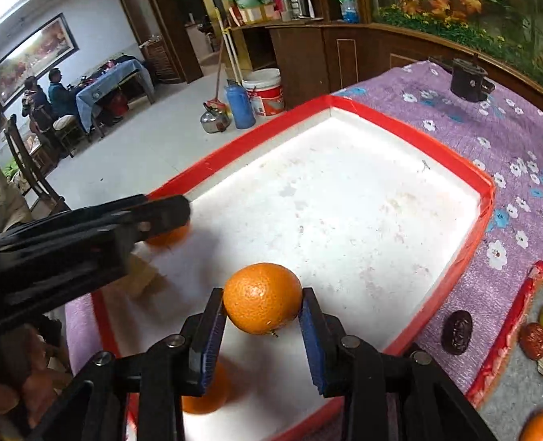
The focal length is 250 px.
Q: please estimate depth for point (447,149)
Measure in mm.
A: Approximately 165 mm.
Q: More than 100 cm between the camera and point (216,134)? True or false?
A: true
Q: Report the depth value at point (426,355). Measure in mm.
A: Roughly 63 mm from the viewpoint.
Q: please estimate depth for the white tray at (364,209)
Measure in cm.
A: Its depth is about 17.4 cm.
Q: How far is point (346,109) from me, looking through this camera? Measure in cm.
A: The depth is 24.1 cm.
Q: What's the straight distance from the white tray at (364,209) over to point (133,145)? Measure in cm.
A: Around 244.9 cm, point to point.
